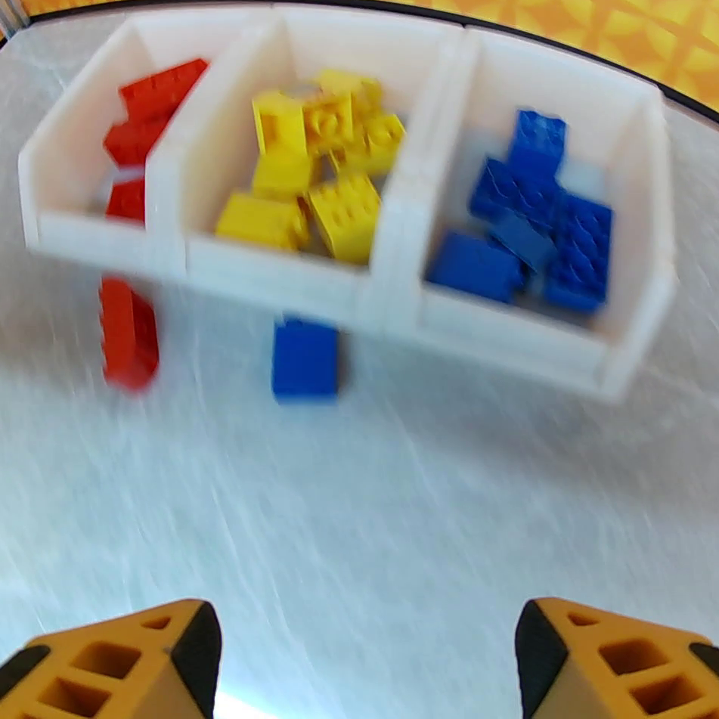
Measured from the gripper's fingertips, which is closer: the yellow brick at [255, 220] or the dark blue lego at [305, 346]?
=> the dark blue lego
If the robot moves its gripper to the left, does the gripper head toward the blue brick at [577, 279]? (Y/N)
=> N
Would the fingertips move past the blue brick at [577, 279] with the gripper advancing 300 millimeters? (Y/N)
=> Y
